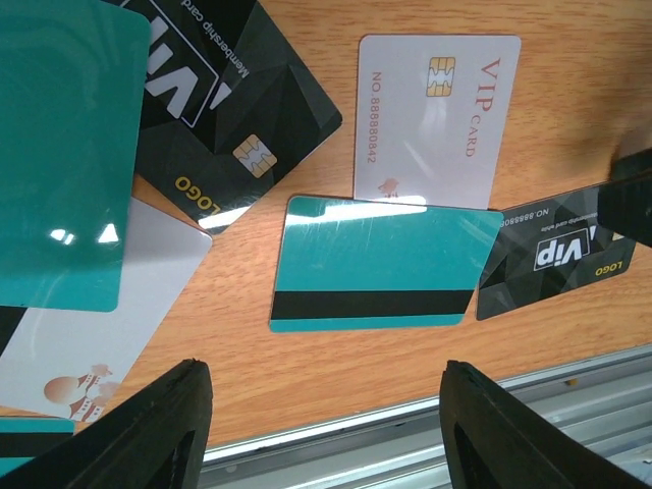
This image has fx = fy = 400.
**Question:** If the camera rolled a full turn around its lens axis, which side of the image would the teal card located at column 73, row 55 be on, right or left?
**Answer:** left

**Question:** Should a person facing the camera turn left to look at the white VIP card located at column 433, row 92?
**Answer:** yes

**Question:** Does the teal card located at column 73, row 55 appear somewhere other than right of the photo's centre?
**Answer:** yes

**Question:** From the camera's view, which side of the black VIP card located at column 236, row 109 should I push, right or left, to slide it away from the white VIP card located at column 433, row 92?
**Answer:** right

